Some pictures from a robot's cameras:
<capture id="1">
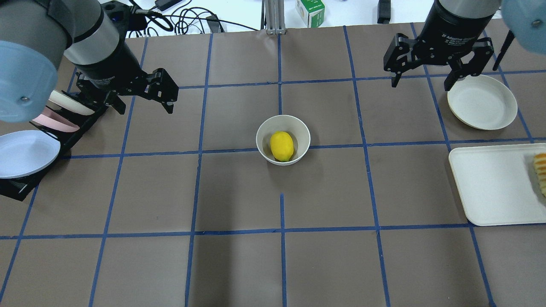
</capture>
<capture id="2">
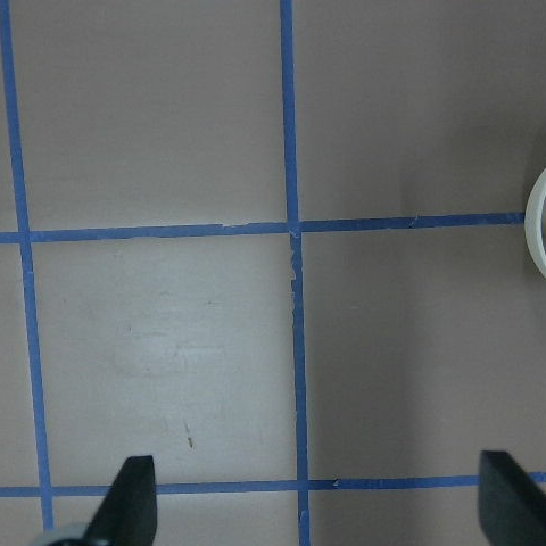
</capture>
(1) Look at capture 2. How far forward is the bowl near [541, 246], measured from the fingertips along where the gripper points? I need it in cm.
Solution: Around 24.1 cm.
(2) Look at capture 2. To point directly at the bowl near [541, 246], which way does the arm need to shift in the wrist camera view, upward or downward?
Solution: Up.
